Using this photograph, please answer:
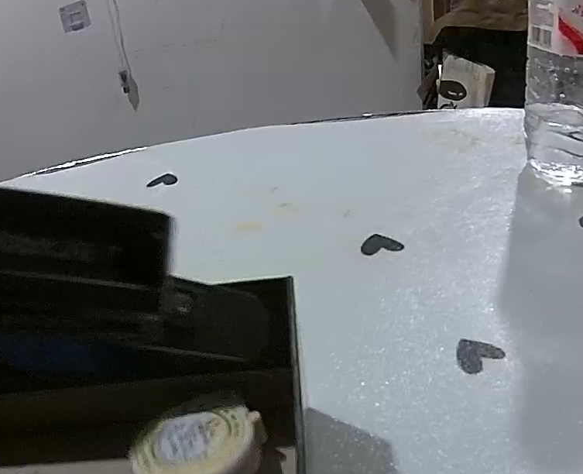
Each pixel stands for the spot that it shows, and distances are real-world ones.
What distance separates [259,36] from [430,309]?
906mm

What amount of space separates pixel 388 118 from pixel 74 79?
0.768 meters

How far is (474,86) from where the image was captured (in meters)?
1.037

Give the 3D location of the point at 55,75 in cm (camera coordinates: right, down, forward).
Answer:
(-47.4, -35.1, 108.5)

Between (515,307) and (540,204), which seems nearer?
(515,307)

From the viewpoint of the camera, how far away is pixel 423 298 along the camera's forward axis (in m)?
0.311

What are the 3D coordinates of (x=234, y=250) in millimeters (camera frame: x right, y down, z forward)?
(-37, 8, 379)

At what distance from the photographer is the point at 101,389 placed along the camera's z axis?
238 millimetres

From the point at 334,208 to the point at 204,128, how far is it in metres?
0.799

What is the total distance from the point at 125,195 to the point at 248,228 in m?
0.144

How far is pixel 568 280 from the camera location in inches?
12.34

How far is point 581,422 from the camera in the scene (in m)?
0.221

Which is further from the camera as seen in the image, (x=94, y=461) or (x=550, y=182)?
(x=550, y=182)

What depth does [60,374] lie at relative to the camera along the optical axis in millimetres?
230

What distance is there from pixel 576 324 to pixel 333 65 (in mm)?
929

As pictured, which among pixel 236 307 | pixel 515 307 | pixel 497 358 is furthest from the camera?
pixel 515 307

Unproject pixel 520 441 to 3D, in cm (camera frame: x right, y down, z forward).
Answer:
(9.7, 8.2, 21.6)

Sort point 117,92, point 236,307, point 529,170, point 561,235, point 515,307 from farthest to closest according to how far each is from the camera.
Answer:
point 117,92
point 529,170
point 561,235
point 515,307
point 236,307

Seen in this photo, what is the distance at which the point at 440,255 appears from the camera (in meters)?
0.349

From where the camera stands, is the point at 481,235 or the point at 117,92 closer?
the point at 481,235

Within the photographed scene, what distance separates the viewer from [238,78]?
1.122 metres

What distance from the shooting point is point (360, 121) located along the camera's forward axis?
57.9 cm

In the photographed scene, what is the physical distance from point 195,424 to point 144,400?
0.129 ft
